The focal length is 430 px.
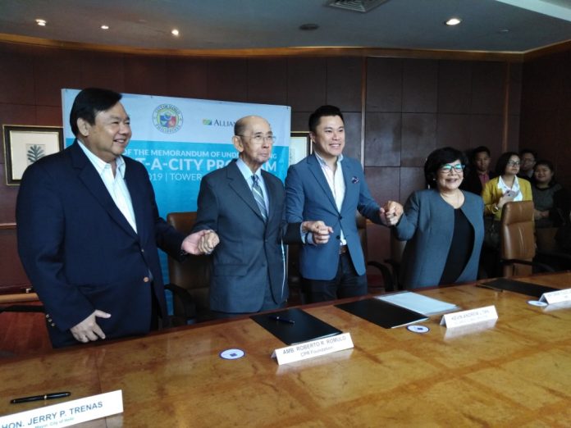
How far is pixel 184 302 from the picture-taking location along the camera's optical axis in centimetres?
222

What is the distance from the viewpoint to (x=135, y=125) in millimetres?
3756

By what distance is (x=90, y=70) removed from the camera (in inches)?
213

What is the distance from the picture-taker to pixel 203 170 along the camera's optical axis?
4.05 metres

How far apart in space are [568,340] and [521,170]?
15.7 feet

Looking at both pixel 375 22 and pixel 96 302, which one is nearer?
pixel 96 302

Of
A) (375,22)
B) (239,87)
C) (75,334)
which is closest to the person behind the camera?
(75,334)

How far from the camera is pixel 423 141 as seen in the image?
6.02 m

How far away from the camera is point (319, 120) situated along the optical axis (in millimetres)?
2484

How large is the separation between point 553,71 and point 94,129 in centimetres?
599

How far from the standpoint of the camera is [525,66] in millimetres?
6023

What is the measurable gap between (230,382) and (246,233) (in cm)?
101

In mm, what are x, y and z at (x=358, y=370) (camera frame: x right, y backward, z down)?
(202, -1198, 435)

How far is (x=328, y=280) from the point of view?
2.44 m

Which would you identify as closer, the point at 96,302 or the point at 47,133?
the point at 96,302

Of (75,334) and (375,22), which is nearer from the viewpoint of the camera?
(75,334)

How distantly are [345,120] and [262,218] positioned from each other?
4126 mm

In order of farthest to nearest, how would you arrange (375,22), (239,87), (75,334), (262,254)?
1. (239,87)
2. (375,22)
3. (262,254)
4. (75,334)

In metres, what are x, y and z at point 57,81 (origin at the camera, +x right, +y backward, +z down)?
(-2.82, -5.30, -1.63)

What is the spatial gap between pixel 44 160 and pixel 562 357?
6.32 feet

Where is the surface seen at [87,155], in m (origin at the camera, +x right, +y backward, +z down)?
(-0.82, -1.77, -0.24)

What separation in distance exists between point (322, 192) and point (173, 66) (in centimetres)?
407

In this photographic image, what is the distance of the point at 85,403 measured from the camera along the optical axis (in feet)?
3.13
